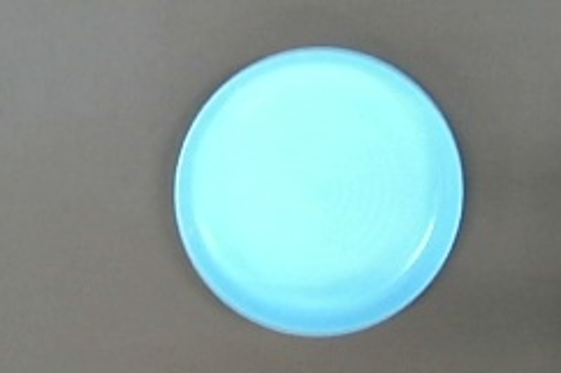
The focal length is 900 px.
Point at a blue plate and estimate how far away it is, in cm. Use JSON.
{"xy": [318, 163], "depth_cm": 59.1}
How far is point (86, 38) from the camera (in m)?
0.595
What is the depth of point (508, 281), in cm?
60.1
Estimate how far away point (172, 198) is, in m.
0.605
